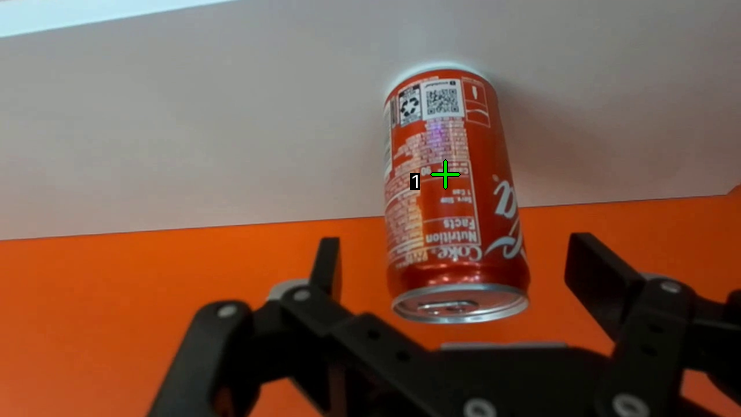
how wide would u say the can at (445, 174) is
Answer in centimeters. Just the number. 5.6
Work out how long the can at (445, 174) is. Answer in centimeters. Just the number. 11.6
